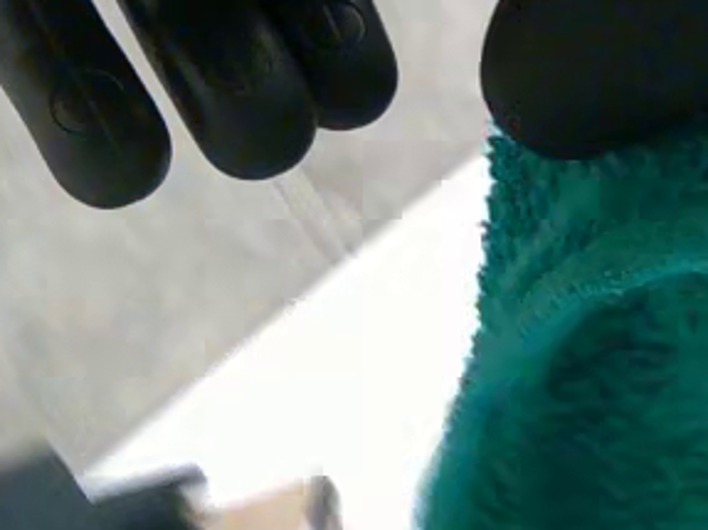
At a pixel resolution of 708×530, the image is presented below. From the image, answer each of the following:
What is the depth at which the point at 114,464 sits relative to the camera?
2.180 ft

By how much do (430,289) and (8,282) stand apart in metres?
0.272

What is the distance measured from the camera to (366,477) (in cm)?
47.4

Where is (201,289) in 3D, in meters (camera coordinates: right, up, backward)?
(-0.107, -0.016, -0.684)

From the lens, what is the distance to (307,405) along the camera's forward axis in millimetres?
571

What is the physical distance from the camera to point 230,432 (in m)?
0.603

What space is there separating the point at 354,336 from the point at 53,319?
0.202 metres

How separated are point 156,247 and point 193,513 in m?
0.295

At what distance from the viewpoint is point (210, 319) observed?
69.0 cm

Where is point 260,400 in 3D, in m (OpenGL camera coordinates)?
(-0.058, -0.084, -0.614)

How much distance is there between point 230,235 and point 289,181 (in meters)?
0.058

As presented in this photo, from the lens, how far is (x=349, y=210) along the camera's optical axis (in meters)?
0.720

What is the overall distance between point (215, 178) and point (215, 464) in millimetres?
203

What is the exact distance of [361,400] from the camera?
0.539 meters

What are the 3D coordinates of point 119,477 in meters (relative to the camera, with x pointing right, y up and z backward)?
(-0.152, -0.137, -0.645)

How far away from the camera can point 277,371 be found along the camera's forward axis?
2.081 ft

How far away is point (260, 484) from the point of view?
525 millimetres
